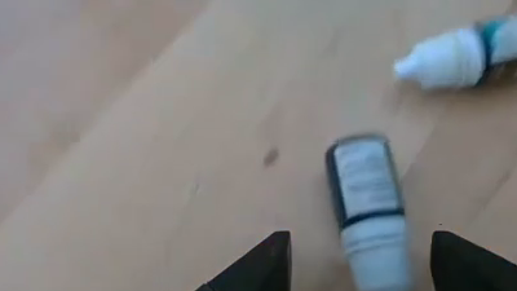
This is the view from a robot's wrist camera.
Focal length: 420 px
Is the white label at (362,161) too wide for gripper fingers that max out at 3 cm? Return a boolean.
false

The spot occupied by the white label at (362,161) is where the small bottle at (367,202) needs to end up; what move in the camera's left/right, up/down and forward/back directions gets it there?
0.1 cm left; 1.1 cm up; 0.4 cm forward

